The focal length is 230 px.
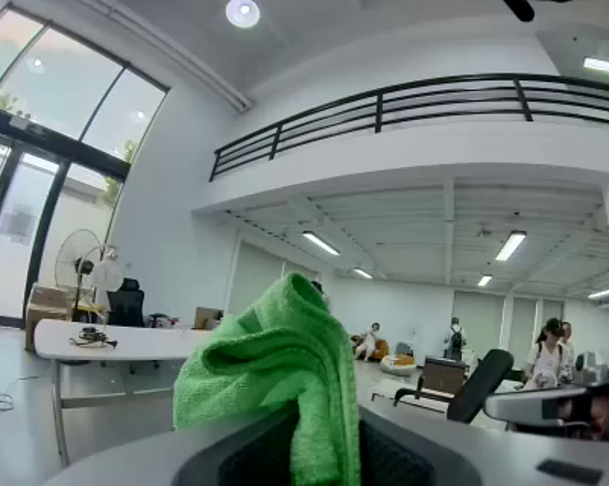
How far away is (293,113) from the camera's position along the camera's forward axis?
352.3 cm

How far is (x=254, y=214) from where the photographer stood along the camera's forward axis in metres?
4.403

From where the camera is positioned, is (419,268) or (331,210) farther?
(419,268)

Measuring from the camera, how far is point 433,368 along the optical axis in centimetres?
351.2

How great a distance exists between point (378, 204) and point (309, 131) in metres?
1.343

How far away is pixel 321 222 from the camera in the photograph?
3.702 meters

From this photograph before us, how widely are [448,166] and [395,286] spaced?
166.88 inches

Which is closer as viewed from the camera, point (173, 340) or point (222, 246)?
point (173, 340)

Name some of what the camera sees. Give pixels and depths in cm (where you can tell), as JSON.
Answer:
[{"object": "green cloth", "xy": [289, 391]}, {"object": "white table", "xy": [126, 345], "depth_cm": 78.4}]

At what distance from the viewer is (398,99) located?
7.832 feet

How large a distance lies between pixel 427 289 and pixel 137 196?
6.114m

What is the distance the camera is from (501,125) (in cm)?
152.7

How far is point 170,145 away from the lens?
142.25 inches

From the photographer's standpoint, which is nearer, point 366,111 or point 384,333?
point 366,111

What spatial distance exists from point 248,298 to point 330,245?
6.892 ft

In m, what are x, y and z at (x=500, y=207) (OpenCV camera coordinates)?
(2.393, -0.552, 2.349)

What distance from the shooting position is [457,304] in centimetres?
477.9

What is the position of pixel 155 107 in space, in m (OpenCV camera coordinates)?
(-2.572, -2.488, 3.522)
